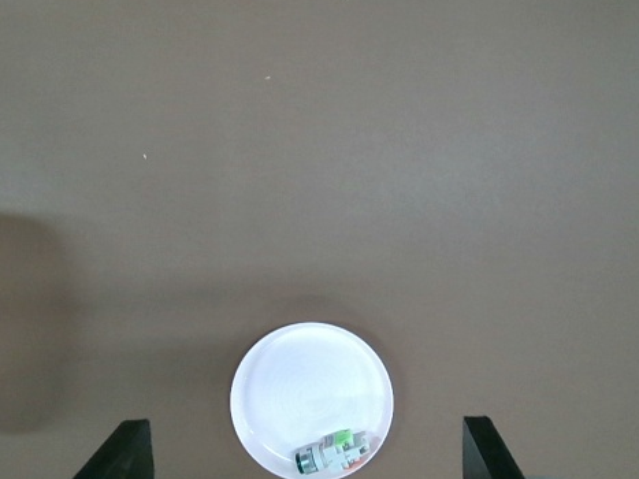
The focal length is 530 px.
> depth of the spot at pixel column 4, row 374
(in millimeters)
636
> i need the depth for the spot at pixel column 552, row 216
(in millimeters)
593
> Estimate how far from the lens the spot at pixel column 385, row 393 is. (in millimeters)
602
